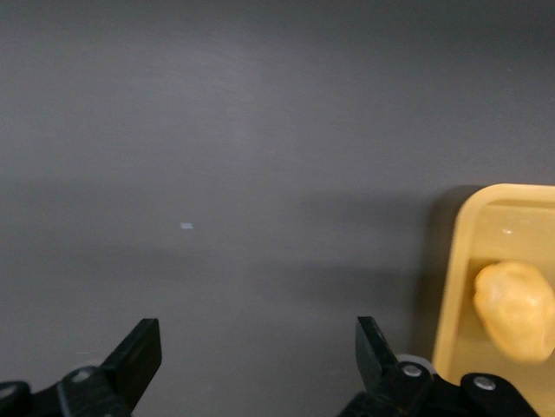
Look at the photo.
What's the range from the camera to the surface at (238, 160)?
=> 34.0 centimeters.
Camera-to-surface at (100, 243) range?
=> 37.7 centimeters.
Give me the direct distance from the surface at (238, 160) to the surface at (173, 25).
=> 14.2 centimeters.
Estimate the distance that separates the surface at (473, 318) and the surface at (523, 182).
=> 14.5 centimeters.
